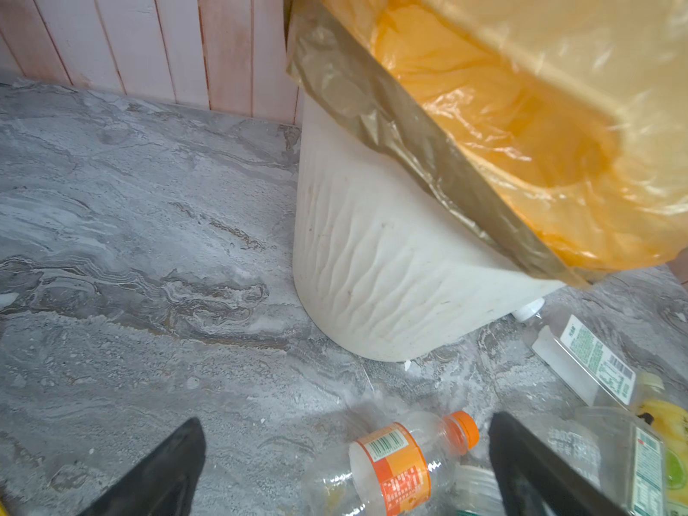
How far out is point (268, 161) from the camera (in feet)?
1.411

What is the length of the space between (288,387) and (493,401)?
9.15 inches

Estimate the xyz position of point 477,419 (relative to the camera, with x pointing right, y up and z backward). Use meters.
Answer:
(0.145, -0.164, -0.309)

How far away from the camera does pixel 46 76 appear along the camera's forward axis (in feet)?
1.387

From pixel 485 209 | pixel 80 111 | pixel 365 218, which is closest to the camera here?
pixel 485 209

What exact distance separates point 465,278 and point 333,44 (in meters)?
0.120

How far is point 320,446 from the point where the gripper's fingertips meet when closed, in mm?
198

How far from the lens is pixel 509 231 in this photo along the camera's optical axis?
10.8 centimetres

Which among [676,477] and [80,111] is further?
[80,111]

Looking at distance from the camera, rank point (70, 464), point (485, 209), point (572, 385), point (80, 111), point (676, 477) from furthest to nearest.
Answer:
point (80, 111) > point (572, 385) > point (676, 477) > point (70, 464) > point (485, 209)

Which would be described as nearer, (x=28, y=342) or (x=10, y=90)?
(x=28, y=342)

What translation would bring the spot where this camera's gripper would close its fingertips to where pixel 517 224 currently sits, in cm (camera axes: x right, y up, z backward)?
(6.3, 6.5, -1.2)

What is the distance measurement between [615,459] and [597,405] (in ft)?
0.309

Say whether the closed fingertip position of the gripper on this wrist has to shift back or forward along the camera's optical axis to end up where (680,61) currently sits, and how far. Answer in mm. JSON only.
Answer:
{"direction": "back", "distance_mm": 24}

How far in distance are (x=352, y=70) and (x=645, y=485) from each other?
39.8 cm

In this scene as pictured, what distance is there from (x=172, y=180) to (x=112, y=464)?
0.285 metres

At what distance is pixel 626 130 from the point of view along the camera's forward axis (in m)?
0.081

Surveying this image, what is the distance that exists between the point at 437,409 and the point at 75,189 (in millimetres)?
460

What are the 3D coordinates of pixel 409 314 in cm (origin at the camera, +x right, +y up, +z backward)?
(4.7, -3.8, -20.7)

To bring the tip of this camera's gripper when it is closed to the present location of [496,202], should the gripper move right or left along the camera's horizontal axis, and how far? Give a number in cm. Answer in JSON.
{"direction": "right", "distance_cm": 5.4}

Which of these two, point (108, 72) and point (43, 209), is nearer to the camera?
point (43, 209)

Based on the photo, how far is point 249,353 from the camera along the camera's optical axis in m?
0.285

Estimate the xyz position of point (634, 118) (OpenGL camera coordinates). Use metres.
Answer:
(0.079, 0.035, -0.079)

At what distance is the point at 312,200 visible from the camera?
0.205 m

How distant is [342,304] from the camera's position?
243mm

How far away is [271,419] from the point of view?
0.260 meters

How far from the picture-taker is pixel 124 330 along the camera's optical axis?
268 mm
